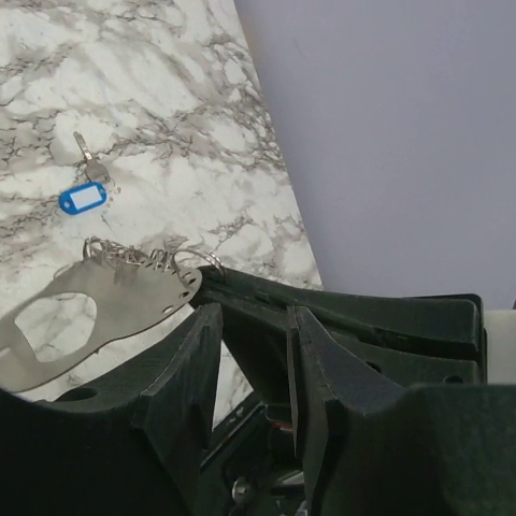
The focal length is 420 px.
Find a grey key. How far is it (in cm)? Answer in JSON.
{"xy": [95, 171], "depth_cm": 40.2}
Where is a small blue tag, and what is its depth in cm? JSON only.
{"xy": [88, 196], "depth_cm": 38.7}
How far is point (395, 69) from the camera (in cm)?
63.9
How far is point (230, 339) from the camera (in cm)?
19.2
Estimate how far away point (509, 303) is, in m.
0.65
